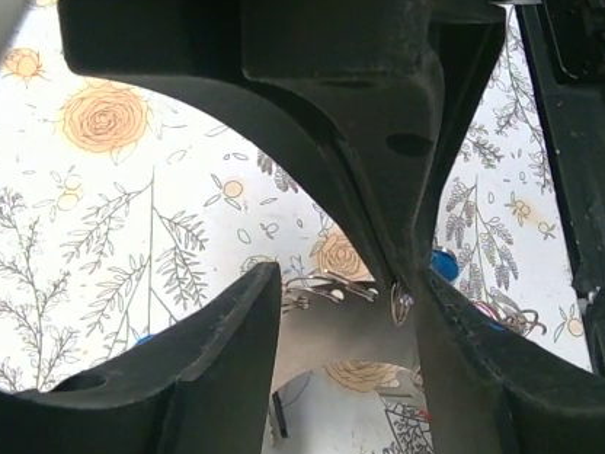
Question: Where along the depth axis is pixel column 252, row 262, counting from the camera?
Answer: 26.9 cm

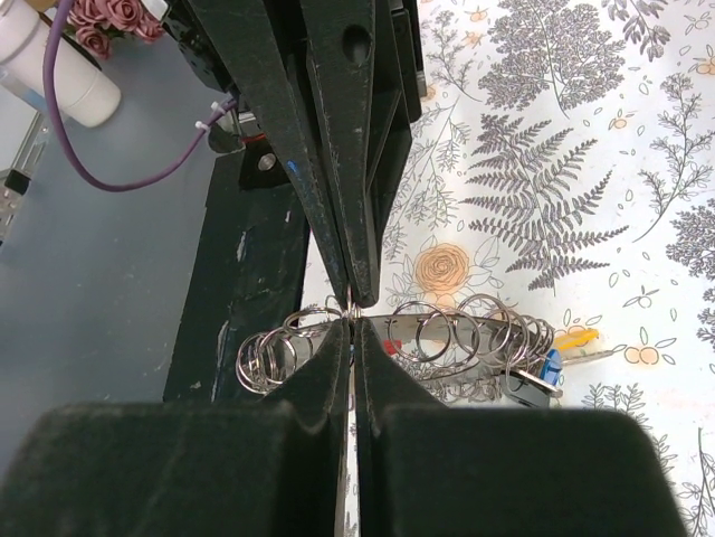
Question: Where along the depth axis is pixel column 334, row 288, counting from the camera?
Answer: 14.5 cm

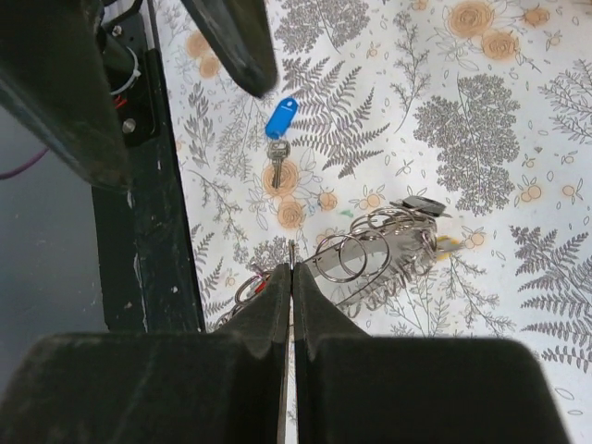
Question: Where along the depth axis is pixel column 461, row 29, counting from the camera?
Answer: 34.6 cm

